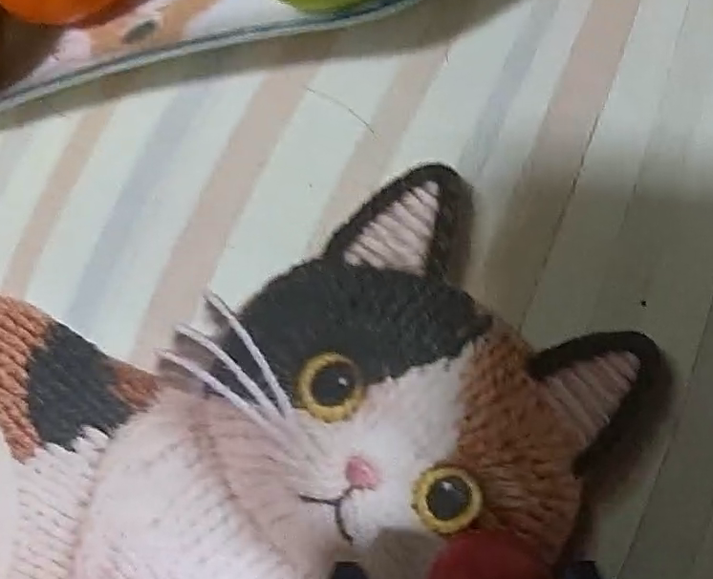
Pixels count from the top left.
What depth would a depth sensor at the camera report for the printed cat mat at (190, 462) (inches)? Don't guess: give "skip" if it isn't shown. 5.7
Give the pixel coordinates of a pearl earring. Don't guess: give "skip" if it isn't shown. skip
